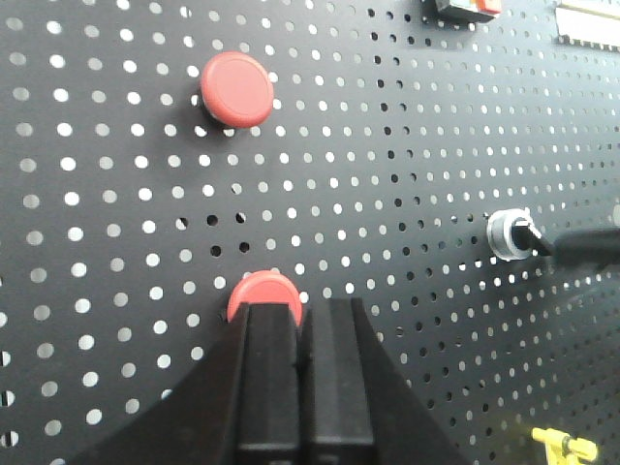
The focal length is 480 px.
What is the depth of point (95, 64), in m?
0.23
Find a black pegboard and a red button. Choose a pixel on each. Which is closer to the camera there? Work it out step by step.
Black pegboard: at (436, 166), depth ≈ 32.6 cm
Red button: at (263, 294), depth ≈ 23.1 cm
Comparison: 23.1 < 32.6
Closer to the camera: red button
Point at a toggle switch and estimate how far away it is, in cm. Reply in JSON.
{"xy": [511, 234], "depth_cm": 33.3}
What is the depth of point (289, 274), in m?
0.26
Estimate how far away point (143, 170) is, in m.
0.23
